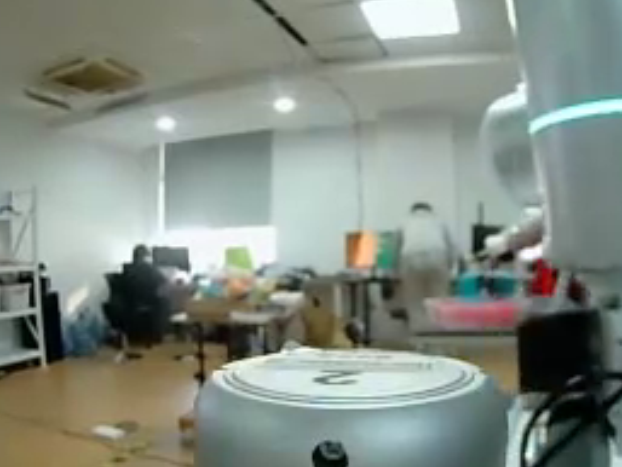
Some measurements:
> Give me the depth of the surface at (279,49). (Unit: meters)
3.947 meters
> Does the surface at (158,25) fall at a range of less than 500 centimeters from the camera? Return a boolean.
true
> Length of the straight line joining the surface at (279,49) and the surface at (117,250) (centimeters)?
307.2 centimeters
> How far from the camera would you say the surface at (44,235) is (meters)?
4.851 meters
